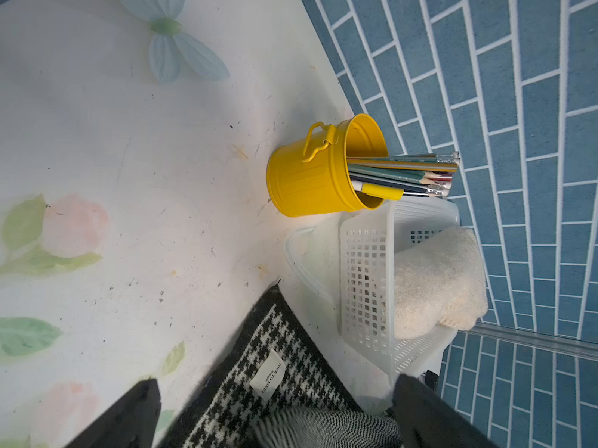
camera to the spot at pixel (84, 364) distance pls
Around 18.0 centimeters.

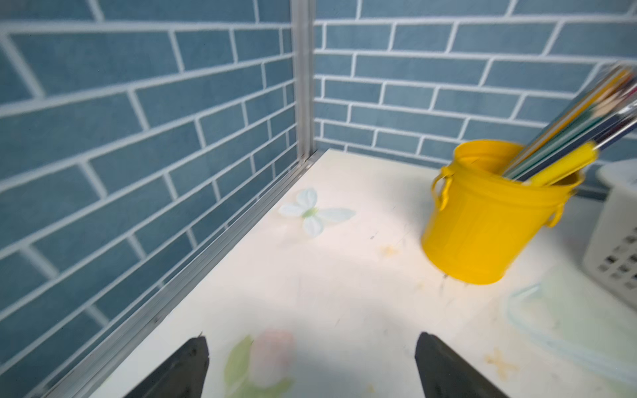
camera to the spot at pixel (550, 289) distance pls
Around 22.6 centimeters.

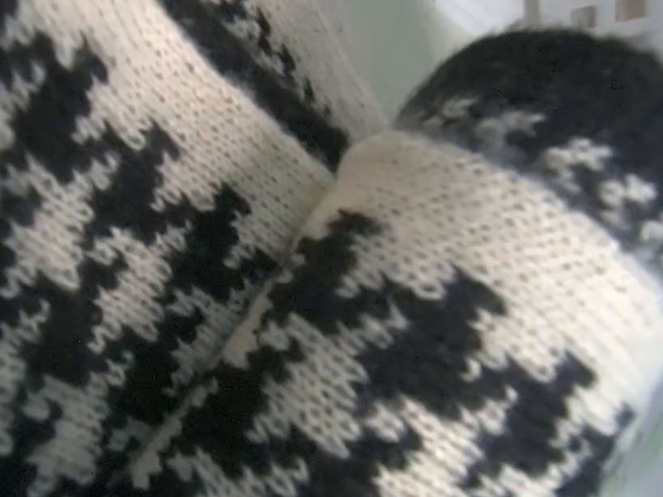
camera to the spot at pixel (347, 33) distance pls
Around 15.0 centimeters.

